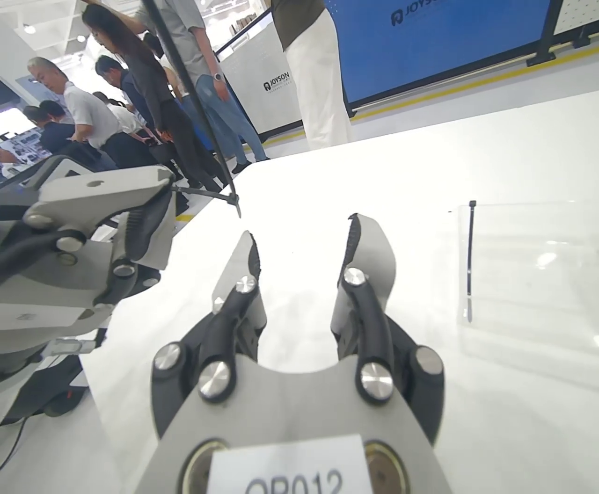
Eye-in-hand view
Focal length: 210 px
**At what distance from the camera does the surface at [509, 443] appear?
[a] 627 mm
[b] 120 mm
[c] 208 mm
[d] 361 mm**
[b] 120 mm

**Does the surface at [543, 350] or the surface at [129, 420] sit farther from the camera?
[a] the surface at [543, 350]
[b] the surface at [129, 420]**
[b] the surface at [129, 420]

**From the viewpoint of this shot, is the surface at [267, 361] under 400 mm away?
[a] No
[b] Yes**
[b] Yes

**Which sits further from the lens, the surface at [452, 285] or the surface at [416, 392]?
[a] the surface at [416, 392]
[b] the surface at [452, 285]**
[b] the surface at [452, 285]

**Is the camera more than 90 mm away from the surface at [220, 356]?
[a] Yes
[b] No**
[b] No

